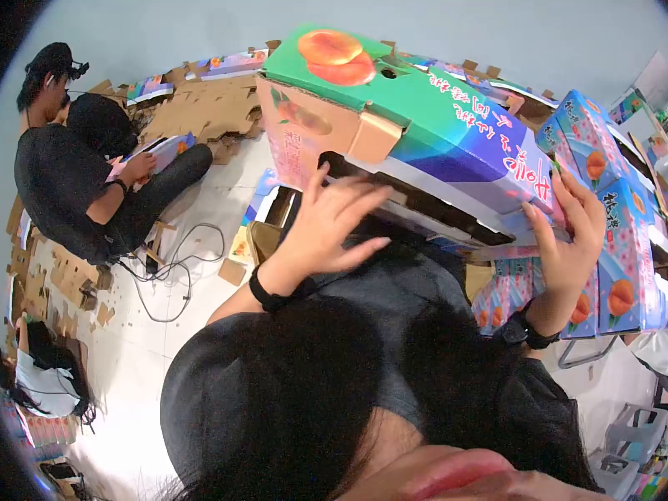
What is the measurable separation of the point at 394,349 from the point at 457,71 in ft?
4.452

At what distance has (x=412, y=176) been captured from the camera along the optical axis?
248 mm

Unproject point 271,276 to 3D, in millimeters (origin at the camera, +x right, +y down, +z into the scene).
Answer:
(-82, 34, 327)

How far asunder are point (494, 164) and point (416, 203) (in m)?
0.252

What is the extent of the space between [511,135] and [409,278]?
28.0cm

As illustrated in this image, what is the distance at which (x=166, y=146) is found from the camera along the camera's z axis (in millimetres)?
886

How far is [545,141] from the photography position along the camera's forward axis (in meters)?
0.419

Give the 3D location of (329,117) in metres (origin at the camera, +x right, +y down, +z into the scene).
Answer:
(-0.005, -0.108, 0.188)

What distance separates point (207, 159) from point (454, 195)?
3.447 ft

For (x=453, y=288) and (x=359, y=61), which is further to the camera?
(x=453, y=288)

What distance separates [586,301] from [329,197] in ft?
1.501

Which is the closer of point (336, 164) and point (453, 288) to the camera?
point (336, 164)

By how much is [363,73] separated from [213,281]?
94.9 cm

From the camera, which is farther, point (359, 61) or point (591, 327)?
point (591, 327)

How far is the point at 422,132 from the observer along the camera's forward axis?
17.6 centimetres

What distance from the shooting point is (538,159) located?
0.615 ft

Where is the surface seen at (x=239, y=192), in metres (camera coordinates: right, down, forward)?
(-0.425, -0.259, 1.075)

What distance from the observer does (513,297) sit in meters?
0.520

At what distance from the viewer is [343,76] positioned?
0.168m

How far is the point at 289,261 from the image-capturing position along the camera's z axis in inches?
12.49

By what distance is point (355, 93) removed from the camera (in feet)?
0.548
